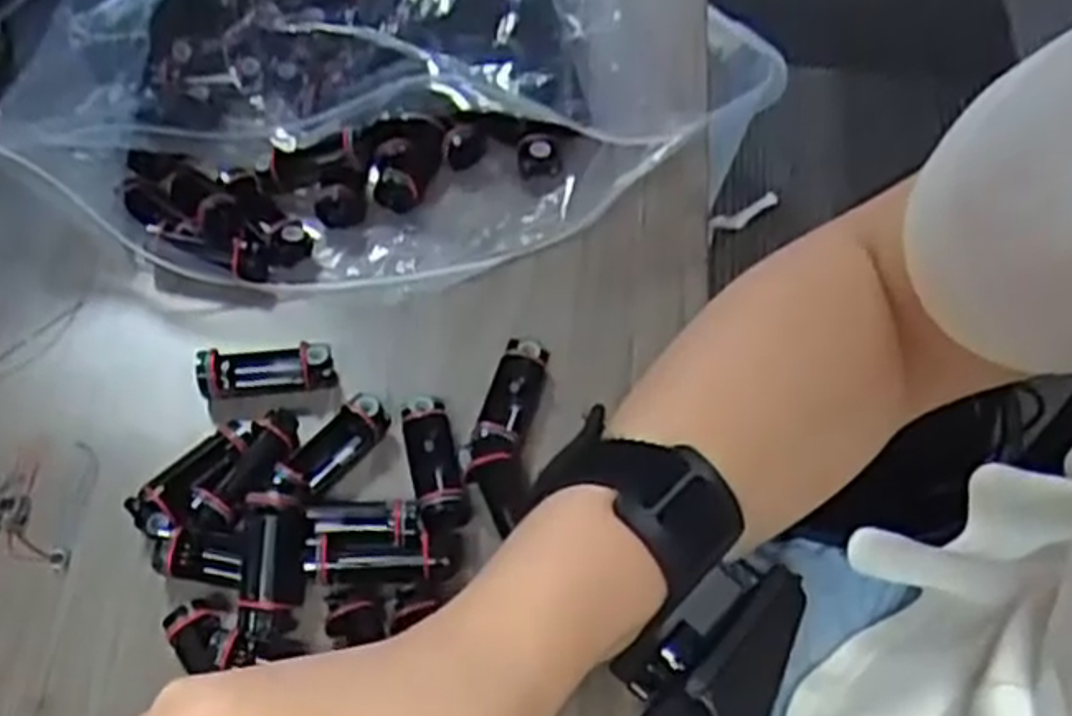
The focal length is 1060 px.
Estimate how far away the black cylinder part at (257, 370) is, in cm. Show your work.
Edges: (196, 375), (334, 364)
Actual size ≈ 5.1 cm
Size in the image = sqrt((334 - 196)^2 + (375 - 364)^2) = 138 px
Distance from the camera = focal length * actual size / size in the image = 1060 * 5.1 / 138 = 39.2 cm
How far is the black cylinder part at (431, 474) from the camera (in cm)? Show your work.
Edges: (422, 397), (449, 529)
Actual size ≈ 4.7 cm
Size in the image = sqrt((449 - 422)^2 + (529 - 397)^2) = 135 px
Distance from the camera = focal length * actual size / size in the image = 1060 * 4.7 / 135 = 36.9 cm
